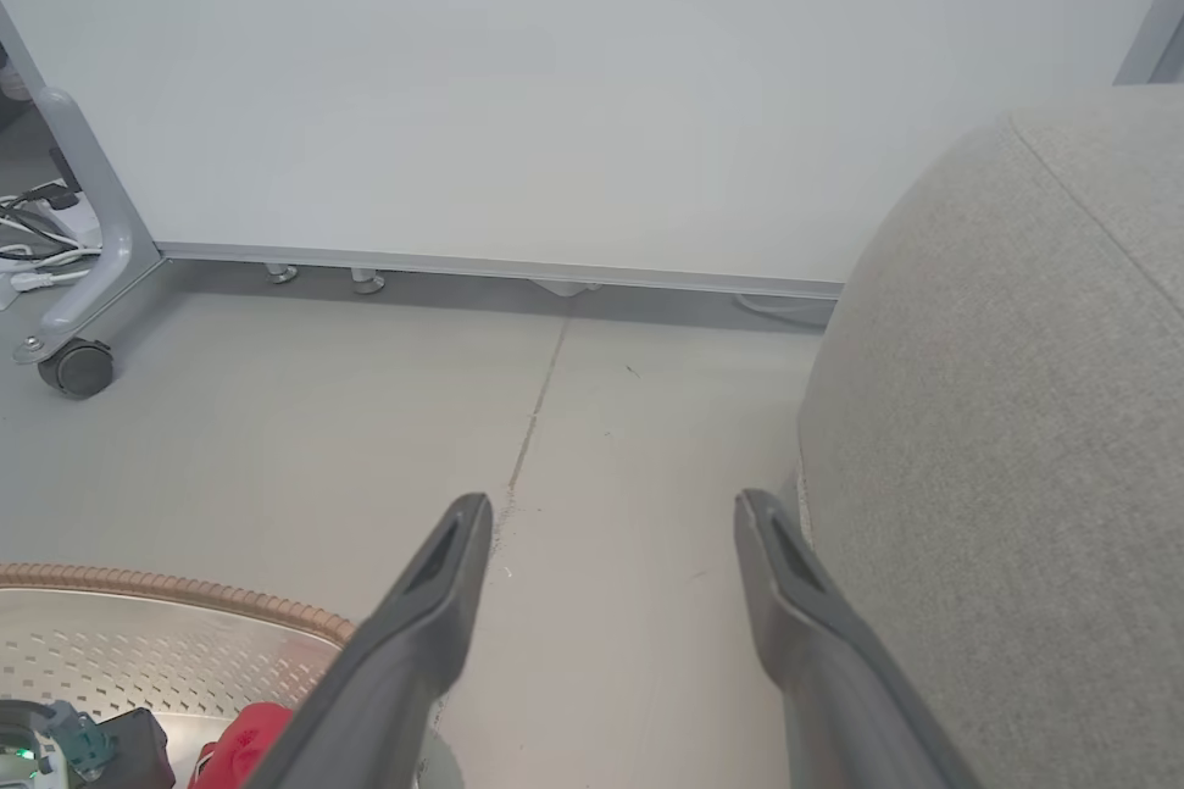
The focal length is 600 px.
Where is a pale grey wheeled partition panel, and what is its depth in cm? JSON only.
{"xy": [556, 117], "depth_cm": 53.3}
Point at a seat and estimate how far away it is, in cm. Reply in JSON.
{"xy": [1106, 398], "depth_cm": 15.1}
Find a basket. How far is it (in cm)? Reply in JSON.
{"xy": [105, 578], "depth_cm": 29.1}
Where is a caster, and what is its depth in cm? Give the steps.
Position in the image: (73, 367)
Opposite edges: (63, 346), (98, 393)
Apparent size = sqrt((98 - 63)^2 + (393 - 346)^2) = 59 px
Actual size ≈ 5.5 cm
Depth = focal length * actual size / apparent size = 600 * 5.5 / 59 = 55.9 cm
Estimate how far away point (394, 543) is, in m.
0.48
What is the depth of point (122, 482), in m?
0.53
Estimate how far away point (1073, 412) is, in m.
0.16
